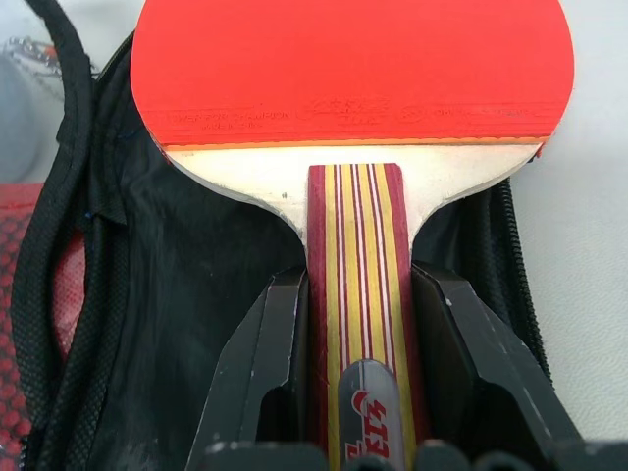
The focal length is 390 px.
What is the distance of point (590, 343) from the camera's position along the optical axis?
110 millimetres

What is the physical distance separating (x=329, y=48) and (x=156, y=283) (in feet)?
0.296

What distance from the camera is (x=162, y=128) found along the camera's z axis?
10.7 cm

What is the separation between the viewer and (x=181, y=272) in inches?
4.95

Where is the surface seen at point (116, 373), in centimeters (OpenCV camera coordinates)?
(-5.7, 4.1, 11.3)

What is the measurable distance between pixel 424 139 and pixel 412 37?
3.4 cm

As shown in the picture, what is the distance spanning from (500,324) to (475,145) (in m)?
0.059

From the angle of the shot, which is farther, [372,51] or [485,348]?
[372,51]

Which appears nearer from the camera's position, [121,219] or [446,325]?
[446,325]

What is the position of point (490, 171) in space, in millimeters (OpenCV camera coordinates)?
(50, -18, 106)

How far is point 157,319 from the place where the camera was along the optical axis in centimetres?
11.9

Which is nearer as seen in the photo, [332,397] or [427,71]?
[332,397]

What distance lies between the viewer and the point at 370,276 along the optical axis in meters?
0.083

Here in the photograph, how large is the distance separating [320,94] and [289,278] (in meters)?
0.057

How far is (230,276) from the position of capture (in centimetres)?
12.4

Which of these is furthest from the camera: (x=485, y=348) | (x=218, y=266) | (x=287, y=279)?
(x=218, y=266)

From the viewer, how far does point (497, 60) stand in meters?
0.113

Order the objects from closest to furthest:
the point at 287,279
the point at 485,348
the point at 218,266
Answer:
1. the point at 485,348
2. the point at 287,279
3. the point at 218,266

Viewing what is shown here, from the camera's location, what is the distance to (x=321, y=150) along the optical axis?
108 millimetres

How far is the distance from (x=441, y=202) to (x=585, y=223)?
0.062m

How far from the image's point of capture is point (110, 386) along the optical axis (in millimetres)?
111

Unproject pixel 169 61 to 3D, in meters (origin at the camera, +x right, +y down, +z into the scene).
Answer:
(-0.041, -0.051, 0.113)

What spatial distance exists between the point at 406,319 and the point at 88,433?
9.2 cm
